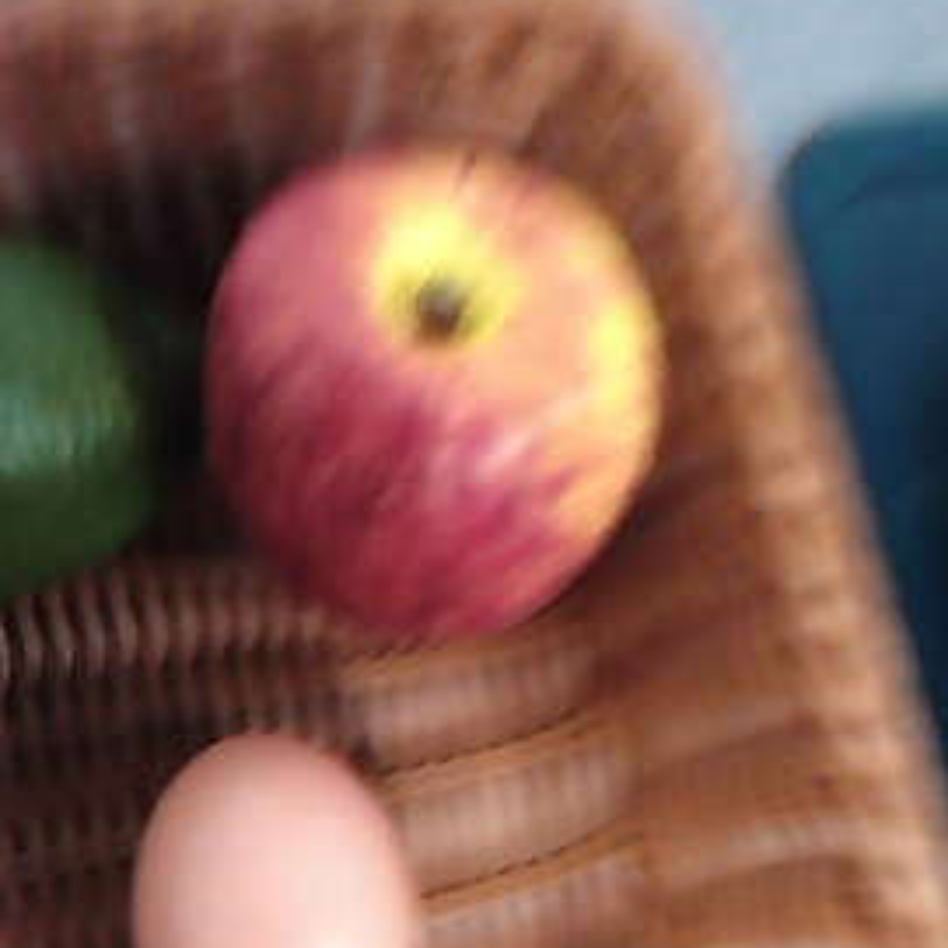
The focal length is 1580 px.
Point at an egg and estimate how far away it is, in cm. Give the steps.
Pixel: (278, 925)
Edge pixels: (134, 925), (418, 925)
Apparent size = 418 - 134 = 284 px
Real size ≈ 4.3 cm
Distance from the camera = focal length · real size / apparent size = 1580 · 4.3 / 284 = 23.9 cm
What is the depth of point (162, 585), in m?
0.280
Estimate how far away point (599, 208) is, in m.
0.269
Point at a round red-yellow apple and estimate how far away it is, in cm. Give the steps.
Pixel: (435, 348)
Edge pixels: (433, 148), (433, 634)
Apparent size = 634 - 148 = 486 px
Real size ≈ 7.3 cm
Distance from the camera = focal length · real size / apparent size = 1580 · 7.3 / 486 = 23.7 cm
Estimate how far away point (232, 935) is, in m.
0.236
